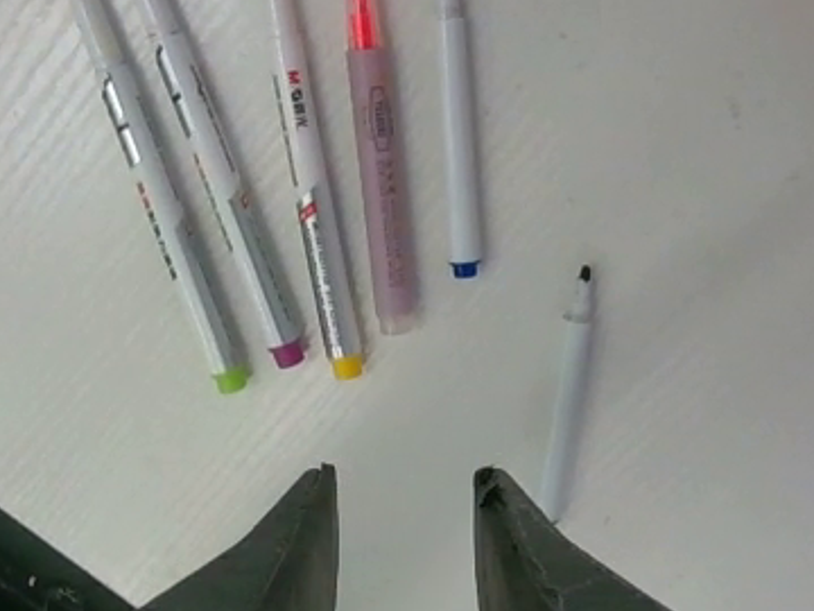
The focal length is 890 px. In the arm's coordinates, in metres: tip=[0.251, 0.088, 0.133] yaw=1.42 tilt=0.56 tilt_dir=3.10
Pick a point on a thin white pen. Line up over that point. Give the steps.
Thin white pen: pixel (91, 16)
Spot straight below the gripper: (436, 304)
Gap right in the picture ≈ -0.095 m
Gap up in the picture ≈ 0.082 m
Picture right, in the arm's axes = (cos(yaw), sin(yaw)) = (cos(1.42), sin(1.42)) = (0.150, 0.989)
Picture up, in the arm's axes = (-sin(yaw), cos(yaw)) = (-0.989, 0.150)
Move = gap right × picture right + gap up × picture up = -0.095 × (0.150, 0.989) + 0.082 × (-0.989, 0.150) = (-0.095, -0.082) m
New position = tip + move = (0.251, 0.088) + (-0.095, -0.082) = (0.156, 0.006) m
Distance to move = √((-0.095)² + (-0.082)²) = 0.125 m
Already lined up (within 0.02 m)? 0.125 ≥ 0.02, so no
